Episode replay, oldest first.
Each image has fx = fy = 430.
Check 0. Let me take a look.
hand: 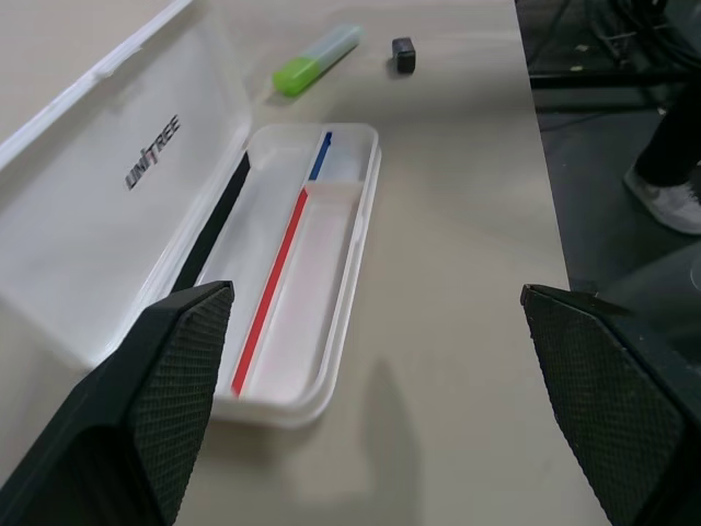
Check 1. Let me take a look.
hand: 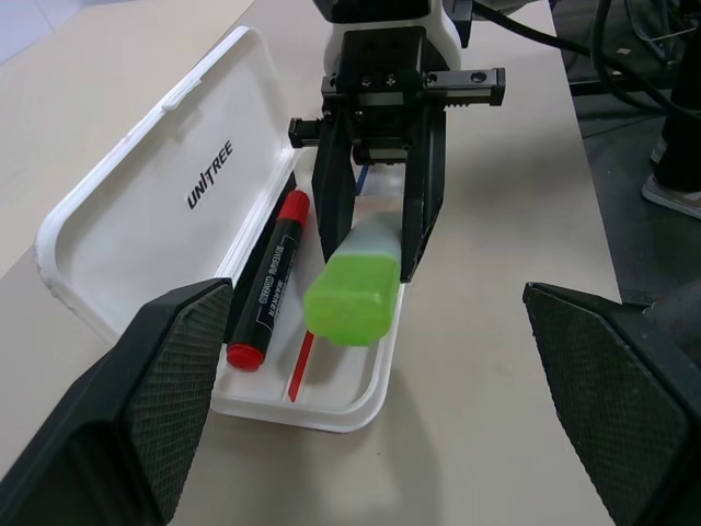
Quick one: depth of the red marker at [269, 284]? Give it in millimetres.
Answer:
210mm
